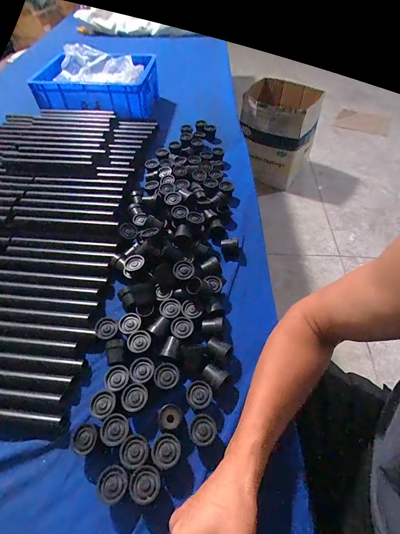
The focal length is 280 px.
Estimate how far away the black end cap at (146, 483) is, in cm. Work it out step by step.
Edge pixels: (144, 465), (144, 506)
Actual size ≈ 4.9 cm
Size in the image = 506 - 465 = 41 px
Distance = focal length × actual size / size in the image = 280 × 4.9 / 41 = 33.5 cm
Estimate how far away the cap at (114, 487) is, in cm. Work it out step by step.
Edge pixels: (113, 465), (113, 505)
Actual size ≈ 4.9 cm
Size in the image = 505 - 465 = 40 px
Distance = focal length × actual size / size in the image = 280 × 4.9 / 40 = 34.3 cm
